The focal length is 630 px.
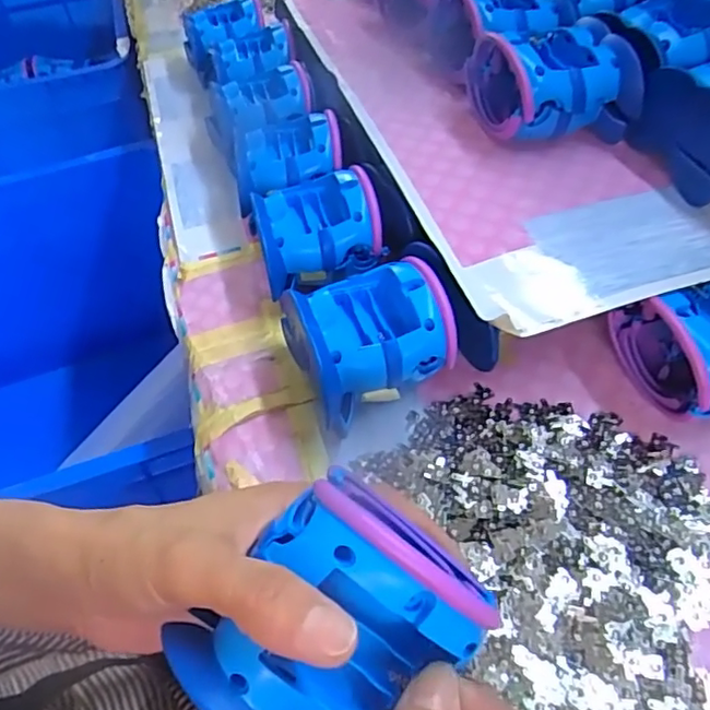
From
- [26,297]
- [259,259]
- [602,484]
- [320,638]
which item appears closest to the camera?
[320,638]

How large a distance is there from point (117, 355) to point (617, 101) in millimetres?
807

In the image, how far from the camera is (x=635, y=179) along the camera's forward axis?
42.2 centimetres

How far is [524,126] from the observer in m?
0.415

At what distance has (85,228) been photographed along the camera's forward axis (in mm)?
840

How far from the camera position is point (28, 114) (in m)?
0.842

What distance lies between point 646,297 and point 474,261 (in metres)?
0.095

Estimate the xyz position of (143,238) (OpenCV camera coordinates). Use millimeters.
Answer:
(-298, -164, 860)

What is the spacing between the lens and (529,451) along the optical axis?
361mm

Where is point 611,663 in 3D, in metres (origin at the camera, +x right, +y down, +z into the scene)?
(0.115, 0.139, 0.299)

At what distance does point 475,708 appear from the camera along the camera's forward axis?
0.697 ft

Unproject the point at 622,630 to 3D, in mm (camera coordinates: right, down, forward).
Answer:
(123, 127, 307)

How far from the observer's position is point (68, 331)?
94.6cm

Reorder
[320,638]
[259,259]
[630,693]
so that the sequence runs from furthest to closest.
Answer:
1. [259,259]
2. [630,693]
3. [320,638]

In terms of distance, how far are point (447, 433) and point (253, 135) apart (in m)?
0.291

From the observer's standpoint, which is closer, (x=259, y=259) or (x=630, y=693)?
(x=630, y=693)

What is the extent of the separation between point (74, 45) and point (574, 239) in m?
1.243

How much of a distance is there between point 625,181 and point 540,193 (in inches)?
2.40

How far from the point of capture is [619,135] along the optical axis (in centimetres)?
44.0

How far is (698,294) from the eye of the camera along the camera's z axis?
0.373m

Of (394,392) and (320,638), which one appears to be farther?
(394,392)

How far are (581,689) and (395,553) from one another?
15.2 cm

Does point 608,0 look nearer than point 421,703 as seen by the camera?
No
